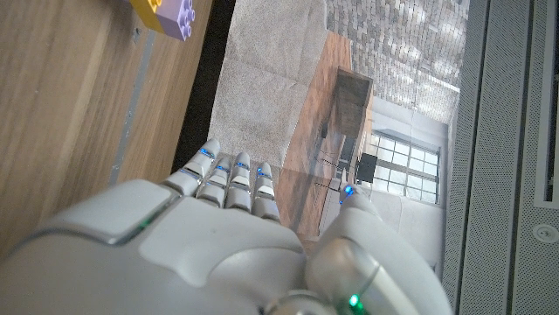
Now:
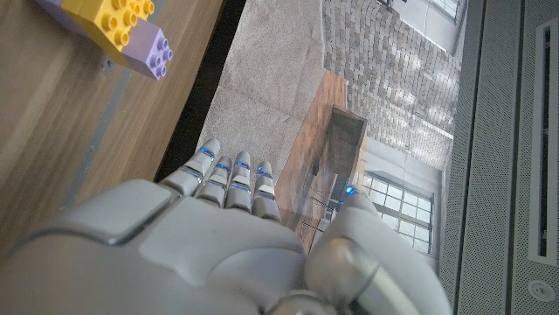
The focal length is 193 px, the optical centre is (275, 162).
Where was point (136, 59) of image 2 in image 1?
[168, 18]
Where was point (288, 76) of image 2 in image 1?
[292, 41]
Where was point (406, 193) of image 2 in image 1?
[413, 149]
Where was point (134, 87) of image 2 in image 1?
[155, 57]
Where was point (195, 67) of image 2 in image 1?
[200, 41]
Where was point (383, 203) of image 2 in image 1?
[391, 159]
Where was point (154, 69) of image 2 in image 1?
[182, 28]
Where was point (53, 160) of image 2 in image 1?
[106, 121]
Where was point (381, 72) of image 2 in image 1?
[384, 28]
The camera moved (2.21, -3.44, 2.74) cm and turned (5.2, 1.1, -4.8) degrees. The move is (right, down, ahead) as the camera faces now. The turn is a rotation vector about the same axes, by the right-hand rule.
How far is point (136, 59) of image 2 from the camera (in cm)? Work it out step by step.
Match in image 1: (168, 18)
Lens distortion: small, but non-square pixels can throw off triangulation
Estimated depth: about 15.6 cm
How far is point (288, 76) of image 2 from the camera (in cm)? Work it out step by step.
Match in image 1: (292, 41)
Lens distortion: small, but non-square pixels can throw off triangulation
Estimated depth: about 52.7 cm
